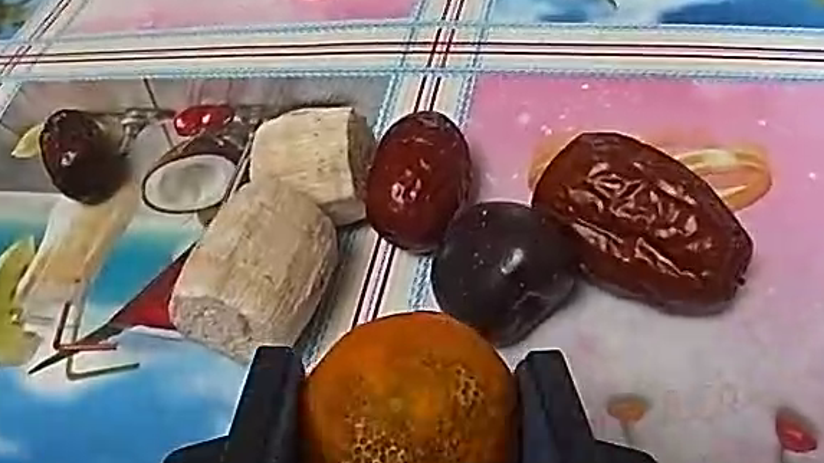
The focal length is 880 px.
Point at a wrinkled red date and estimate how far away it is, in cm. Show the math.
Pixel: (656, 237)
Opposite edges: (542, 174), (745, 276)
Size in pixels = √((745 − 542)² + (276 − 174)²) = 227 px
Physical size ≈ 4.4 cm
Depth = focal length × physical size ÷ size in pixels = 880 × 4.4 ÷ 227 = 17.1 cm
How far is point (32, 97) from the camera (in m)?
0.263
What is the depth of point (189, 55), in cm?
25.9
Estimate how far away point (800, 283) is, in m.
0.165
